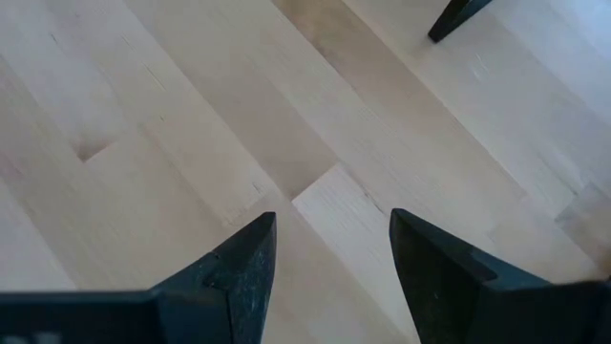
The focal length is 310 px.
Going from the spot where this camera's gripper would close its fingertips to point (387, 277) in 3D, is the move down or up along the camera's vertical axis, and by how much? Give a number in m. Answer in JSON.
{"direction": "down", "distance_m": 0.052}

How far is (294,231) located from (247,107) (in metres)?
0.097

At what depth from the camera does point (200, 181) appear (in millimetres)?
217

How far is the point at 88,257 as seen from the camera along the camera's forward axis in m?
0.202

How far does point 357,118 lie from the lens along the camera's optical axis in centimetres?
23.5

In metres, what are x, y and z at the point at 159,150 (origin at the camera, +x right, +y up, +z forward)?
(-0.102, 0.016, 0.220)

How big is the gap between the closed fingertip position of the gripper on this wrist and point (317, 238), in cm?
10.8

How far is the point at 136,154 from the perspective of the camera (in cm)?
21.9

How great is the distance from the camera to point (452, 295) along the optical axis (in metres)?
0.070

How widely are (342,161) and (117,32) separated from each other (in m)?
0.198

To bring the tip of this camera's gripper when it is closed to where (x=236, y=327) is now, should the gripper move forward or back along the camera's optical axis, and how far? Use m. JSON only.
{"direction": "back", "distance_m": 0.046}

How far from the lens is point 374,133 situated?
0.233m

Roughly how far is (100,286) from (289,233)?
12.6cm

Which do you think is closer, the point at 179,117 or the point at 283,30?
the point at 179,117

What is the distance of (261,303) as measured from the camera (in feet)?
0.274

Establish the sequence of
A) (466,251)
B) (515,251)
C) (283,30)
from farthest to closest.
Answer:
(283,30) > (515,251) > (466,251)

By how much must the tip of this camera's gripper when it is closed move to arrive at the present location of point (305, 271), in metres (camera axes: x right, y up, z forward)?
(-0.010, -0.047, 0.099)

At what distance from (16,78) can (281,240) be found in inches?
8.88

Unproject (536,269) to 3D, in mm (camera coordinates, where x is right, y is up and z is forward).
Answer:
(164, -68, 217)

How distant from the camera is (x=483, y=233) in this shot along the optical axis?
22.1 centimetres

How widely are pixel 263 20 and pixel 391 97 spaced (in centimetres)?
11.9

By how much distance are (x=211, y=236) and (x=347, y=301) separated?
101 mm

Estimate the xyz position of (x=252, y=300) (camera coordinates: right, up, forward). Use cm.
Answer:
(-1.2, -3.0, 7.4)

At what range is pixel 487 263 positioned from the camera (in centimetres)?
6.8

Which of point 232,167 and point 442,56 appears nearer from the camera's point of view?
point 232,167

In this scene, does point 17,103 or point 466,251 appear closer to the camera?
point 466,251

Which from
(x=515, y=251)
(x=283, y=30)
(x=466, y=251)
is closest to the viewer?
(x=466, y=251)
